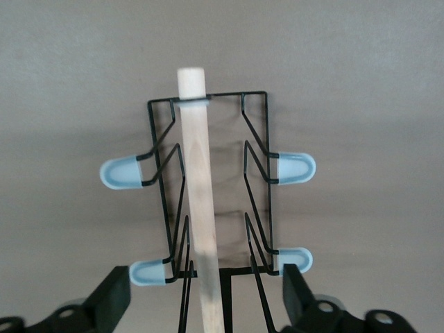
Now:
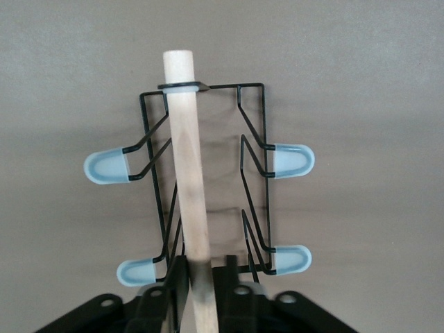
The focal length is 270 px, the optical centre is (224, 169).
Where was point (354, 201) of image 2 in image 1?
[353, 205]
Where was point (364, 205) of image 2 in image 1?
[363, 209]
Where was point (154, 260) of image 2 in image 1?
[164, 261]
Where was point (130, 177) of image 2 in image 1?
[143, 182]
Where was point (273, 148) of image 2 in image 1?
[277, 156]
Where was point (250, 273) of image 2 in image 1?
[253, 275]
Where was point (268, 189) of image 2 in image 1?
[271, 193]
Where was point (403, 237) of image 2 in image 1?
[401, 240]
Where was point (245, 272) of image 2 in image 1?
[247, 273]
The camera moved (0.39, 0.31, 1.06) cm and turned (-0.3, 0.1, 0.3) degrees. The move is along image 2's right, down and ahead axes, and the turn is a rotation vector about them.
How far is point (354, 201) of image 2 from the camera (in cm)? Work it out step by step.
Match in image 1: (353, 205)
Lens distortion: small
Corrected for the turn = (353, 205) rotated by (0.3, -0.1, -0.3) degrees = (353, 203)
Disparity in y = 203 - 201 = 2 px, too small to triangulate
Estimated depth ≈ 32.3 cm
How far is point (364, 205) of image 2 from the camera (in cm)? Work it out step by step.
Match in image 1: (363, 209)
Lens distortion: small
Corrected for the turn = (363, 209) rotated by (0.3, -0.1, -0.3) degrees = (363, 207)
Disparity in y = 207 - 205 = 2 px, too small to triangulate
Estimated depth ≈ 32.5 cm
